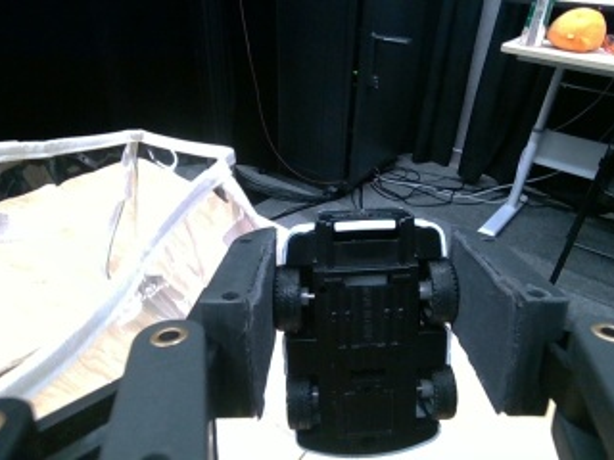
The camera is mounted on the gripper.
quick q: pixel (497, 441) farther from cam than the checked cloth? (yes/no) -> I'd need a view that shows the checked cloth, and this one doesn't.
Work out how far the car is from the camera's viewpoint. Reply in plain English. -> Approximately 3.7 inches.
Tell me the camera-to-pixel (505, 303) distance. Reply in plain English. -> Estimated at 2.9 inches.
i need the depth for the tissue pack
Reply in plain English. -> This photo doesn't show any tissue pack.
